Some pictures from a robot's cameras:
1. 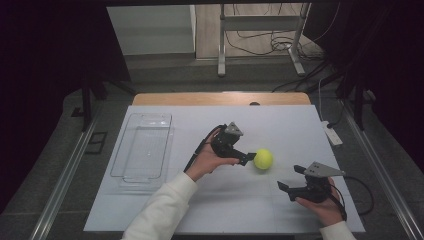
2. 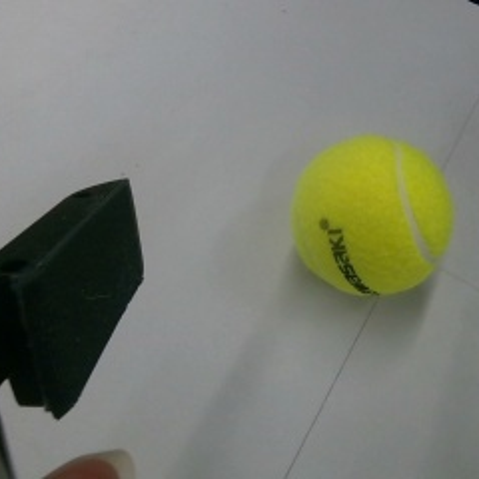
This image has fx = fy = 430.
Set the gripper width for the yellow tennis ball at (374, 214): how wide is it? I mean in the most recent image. Best guess: 6 centimeters.
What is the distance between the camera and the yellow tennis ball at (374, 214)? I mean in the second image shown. It's roughly 15 centimeters from the lens.
